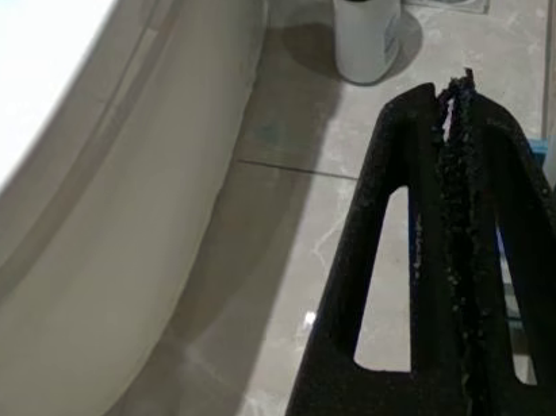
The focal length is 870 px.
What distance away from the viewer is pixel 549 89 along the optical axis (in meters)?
0.843

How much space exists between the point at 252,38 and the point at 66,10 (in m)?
0.483

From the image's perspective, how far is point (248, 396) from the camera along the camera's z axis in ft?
2.545

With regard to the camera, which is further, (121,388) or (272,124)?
(272,124)

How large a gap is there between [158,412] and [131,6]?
1.402ft

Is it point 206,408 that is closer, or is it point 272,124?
point 206,408

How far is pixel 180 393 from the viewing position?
2.569 feet

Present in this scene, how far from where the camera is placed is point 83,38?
43.5cm

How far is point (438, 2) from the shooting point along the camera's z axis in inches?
37.51

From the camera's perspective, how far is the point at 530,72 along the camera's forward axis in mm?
899

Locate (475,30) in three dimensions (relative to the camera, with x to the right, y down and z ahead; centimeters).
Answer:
(21.9, -19.7, 93.2)

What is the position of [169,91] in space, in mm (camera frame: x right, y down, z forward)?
(-84, -93, 690)

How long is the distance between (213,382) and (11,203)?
1.368 ft

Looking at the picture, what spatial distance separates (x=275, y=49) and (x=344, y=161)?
6.57 inches

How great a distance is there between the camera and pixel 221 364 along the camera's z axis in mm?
793

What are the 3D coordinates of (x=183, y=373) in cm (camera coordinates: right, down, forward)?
(-8.3, 14.8, 79.3)

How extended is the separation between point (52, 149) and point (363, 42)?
505 mm

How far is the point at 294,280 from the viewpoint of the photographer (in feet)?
2.710

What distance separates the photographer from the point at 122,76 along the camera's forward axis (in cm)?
46.9

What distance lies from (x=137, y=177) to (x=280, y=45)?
332 mm
